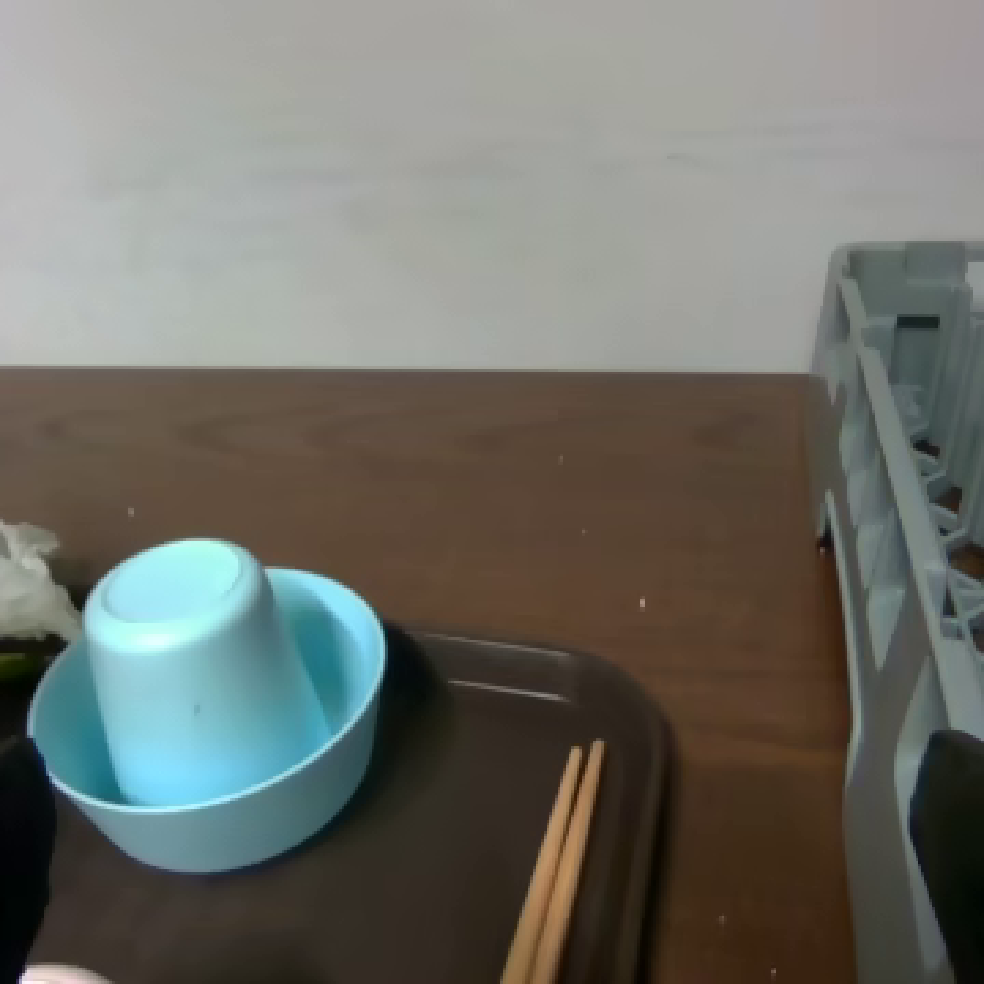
Q1. lateral/vertical alignment correction for the black tray at <381, 903>
A1. left: 26mm, down: 160mm

Q2. fingertips to the black tray at <381, 903>, forward component along the gripper's pointing direction only?
A2. approximately 124mm

Q3. If we only count the gripper's forward direction, how far is the pale blue-white cup from the fingertips?
A3. approximately 141mm

Q4. lateral offset of the pale blue-white cup from the gripper fingers?
A4. left: 76mm

